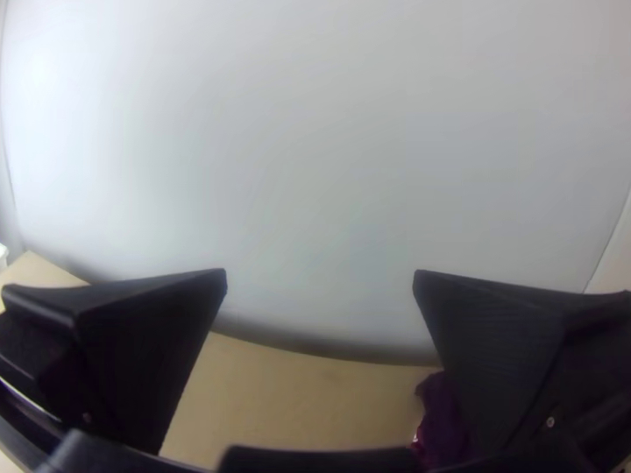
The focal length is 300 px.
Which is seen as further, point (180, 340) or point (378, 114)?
point (378, 114)

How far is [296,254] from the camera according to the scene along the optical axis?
55.0 cm

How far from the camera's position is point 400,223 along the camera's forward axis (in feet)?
1.609

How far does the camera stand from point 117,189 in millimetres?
563

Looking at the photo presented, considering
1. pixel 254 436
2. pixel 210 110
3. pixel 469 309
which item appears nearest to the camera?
pixel 469 309

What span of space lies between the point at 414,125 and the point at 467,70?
0.124m

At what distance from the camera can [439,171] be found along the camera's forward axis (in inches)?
17.25

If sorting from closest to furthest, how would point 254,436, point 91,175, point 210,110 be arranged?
point 254,436 < point 210,110 < point 91,175

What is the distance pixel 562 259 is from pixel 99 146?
3.389 feet

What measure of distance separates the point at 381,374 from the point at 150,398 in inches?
19.65

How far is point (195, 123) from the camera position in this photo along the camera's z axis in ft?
1.531

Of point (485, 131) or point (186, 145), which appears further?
point (186, 145)

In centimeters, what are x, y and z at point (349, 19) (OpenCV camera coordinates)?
(4.8, -31.2, 35.2)

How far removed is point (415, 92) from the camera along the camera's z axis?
1.273ft

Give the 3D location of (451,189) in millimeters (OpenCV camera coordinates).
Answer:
(221, -72, 449)

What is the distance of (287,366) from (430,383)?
0.796 feet

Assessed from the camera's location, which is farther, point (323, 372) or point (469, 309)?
point (323, 372)

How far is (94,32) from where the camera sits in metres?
0.404

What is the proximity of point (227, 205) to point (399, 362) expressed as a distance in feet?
1.698

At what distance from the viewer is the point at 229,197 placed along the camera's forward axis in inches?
20.46

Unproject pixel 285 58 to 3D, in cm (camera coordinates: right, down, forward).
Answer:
(-4.7, -26.6, 39.5)

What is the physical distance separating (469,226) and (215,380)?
0.503 metres

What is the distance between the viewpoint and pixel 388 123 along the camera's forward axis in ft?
1.370
